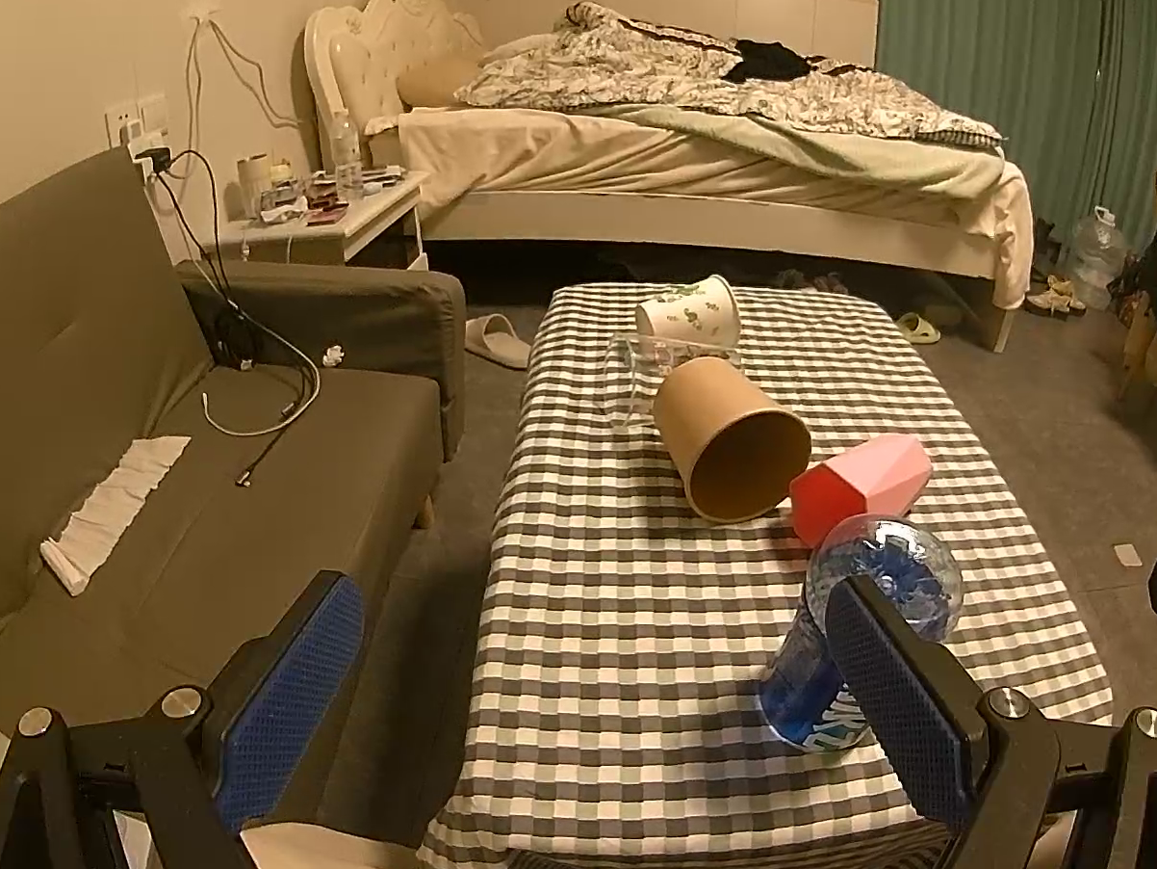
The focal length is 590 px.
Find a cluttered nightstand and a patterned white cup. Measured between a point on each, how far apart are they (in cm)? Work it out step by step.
Cluttered nightstand: pixel (361, 229), depth ≈ 113.9 cm
Patterned white cup: pixel (692, 312), depth ≈ 51.7 cm
Gap in the image plane ≈ 64.7 cm
Depth gap = 113.9 - 51.7 = 62.2 cm
Distance = √(gap in the image plane² + depth gap²) = √(64.7² + 62.2²) = 89.7 cm
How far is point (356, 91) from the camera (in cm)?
140.9
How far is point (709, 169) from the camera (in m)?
1.436
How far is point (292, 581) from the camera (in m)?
0.582
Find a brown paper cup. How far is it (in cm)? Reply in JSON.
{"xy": [746, 460], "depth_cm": 40.4}
